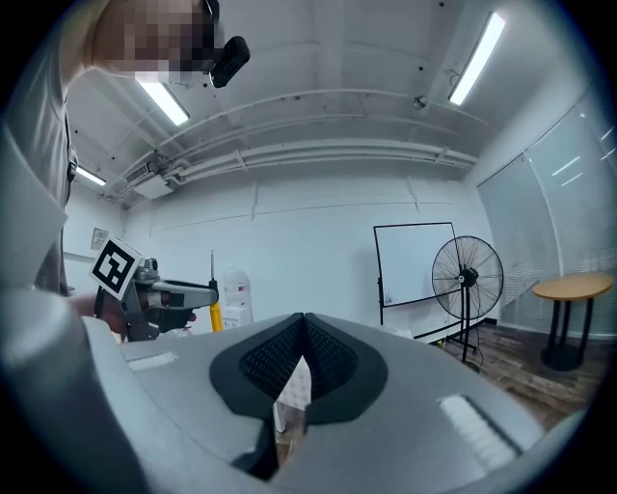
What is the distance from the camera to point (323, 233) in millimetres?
1844

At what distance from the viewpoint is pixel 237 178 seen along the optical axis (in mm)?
2190

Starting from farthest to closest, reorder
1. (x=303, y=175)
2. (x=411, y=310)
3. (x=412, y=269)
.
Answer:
(x=303, y=175), (x=411, y=310), (x=412, y=269)

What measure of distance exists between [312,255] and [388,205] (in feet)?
4.12

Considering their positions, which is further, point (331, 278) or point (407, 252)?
point (331, 278)

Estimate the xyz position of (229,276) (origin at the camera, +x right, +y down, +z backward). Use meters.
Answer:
(-0.937, 0.389, -1.615)

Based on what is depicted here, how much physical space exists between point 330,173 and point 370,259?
1.36 m

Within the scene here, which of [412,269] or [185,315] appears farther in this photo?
[412,269]

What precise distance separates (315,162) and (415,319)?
2629mm

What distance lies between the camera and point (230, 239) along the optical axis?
1954 millimetres

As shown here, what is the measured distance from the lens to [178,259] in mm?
1987

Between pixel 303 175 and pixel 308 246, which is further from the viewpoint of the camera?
pixel 303 175

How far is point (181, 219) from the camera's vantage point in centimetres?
215.0

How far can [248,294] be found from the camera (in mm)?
1733

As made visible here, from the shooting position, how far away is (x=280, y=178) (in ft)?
6.92

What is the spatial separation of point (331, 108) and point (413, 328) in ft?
10.85

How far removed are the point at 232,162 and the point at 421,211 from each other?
2748 mm

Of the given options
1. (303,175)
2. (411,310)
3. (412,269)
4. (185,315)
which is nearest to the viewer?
(185,315)

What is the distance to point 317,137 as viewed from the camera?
6.793ft

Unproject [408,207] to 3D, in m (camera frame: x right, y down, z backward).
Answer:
(1.427, -0.514, -1.810)

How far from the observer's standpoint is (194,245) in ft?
6.57

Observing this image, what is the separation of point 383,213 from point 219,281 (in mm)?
2446

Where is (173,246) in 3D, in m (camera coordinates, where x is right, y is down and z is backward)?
(-2.398, 0.044, -2.055)
